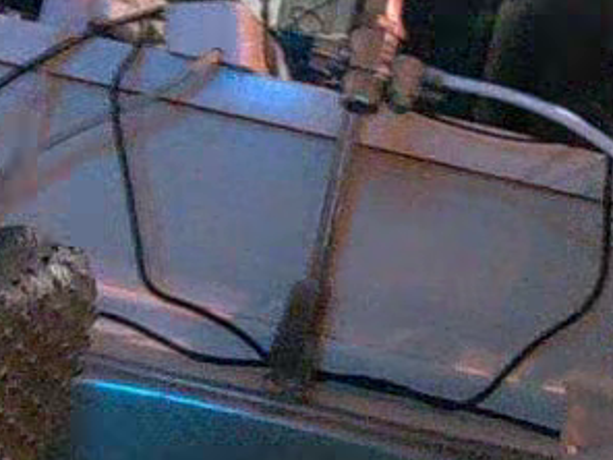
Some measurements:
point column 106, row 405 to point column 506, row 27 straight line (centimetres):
46.6
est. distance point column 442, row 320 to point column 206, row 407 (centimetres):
20.1
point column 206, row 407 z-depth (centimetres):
59.5
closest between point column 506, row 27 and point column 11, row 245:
point column 11, row 245
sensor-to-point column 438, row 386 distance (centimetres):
67.5
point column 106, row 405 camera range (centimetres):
59.3
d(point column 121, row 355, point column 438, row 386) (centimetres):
24.9
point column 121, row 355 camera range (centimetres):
63.7
